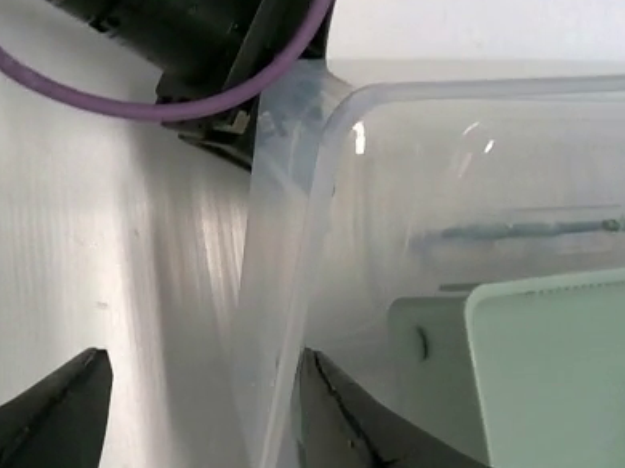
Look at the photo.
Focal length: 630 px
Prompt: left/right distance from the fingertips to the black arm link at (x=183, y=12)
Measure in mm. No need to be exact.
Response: 16mm to the left

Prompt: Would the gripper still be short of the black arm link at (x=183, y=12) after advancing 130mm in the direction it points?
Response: yes

